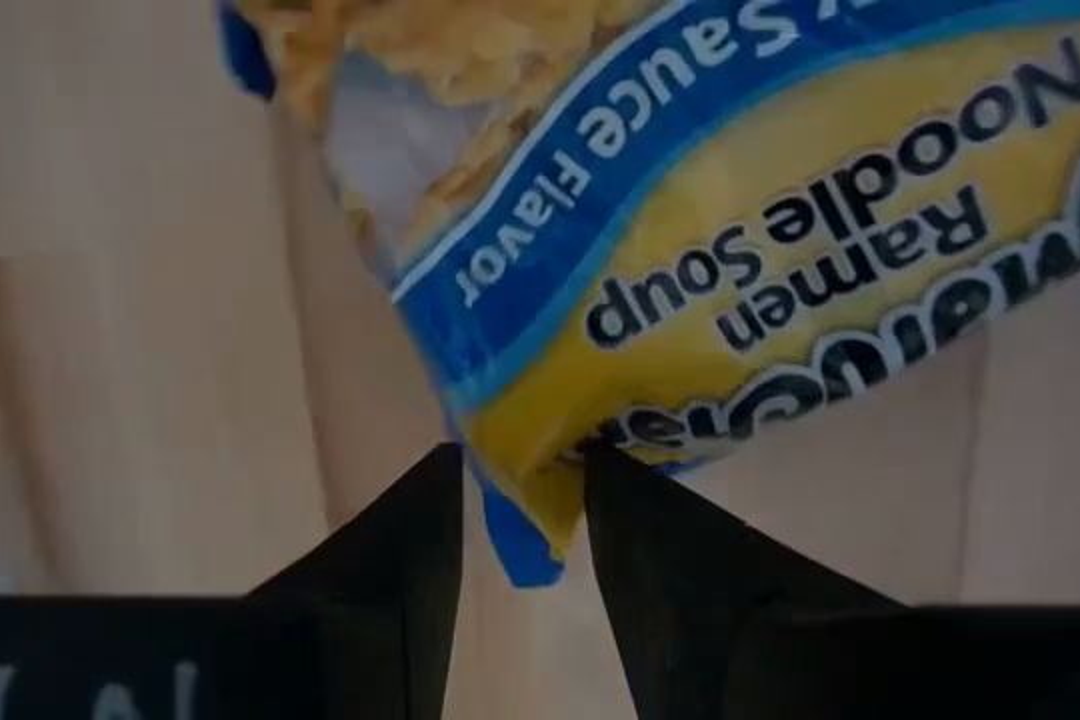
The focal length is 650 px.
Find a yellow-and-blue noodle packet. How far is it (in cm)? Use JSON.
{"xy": [795, 183], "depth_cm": 8.4}
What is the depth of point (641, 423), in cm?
9.8
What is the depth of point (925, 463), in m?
0.14
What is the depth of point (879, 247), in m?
0.09
